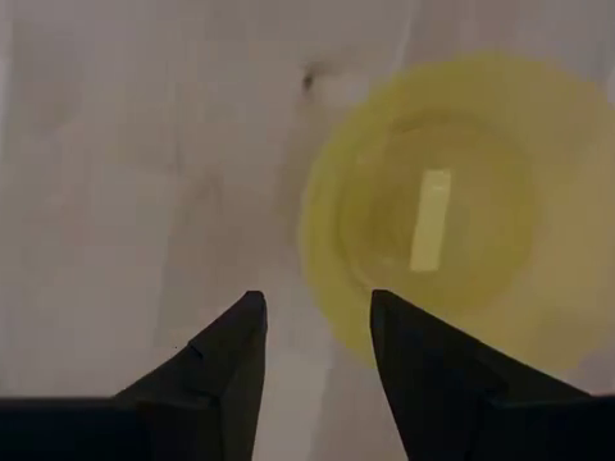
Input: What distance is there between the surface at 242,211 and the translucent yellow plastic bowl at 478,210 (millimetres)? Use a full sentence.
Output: The Euclidean distance from the surface at 242,211 to the translucent yellow plastic bowl at 478,210 measures 106 millimetres.
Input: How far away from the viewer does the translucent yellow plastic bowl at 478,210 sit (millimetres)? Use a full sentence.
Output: Seen from the camera, the translucent yellow plastic bowl at 478,210 lies at a depth of 191 millimetres.
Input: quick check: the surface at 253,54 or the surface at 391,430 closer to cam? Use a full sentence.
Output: Of the surface at 253,54 and the surface at 391,430, nearest the camera position is the surface at 253,54.
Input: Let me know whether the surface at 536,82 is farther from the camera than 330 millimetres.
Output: No.
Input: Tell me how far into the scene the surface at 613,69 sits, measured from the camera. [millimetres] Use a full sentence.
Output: The surface at 613,69 appears at a camera distance of 183 millimetres.
